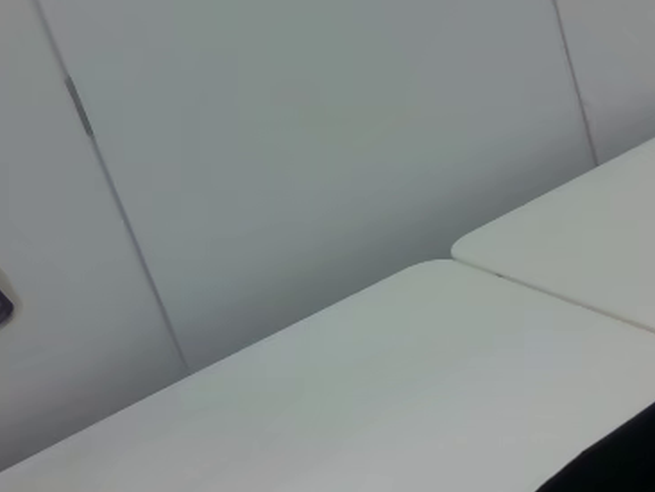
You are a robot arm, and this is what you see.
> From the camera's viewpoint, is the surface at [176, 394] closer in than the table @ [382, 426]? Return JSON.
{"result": false}
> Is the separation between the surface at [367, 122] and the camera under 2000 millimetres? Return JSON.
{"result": true}
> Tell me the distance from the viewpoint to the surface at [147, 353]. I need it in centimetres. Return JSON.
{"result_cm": 84.8}
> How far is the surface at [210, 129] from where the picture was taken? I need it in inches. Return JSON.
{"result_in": 32.3}
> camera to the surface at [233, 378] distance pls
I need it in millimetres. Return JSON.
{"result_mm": 764}
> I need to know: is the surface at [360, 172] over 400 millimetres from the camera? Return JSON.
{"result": true}
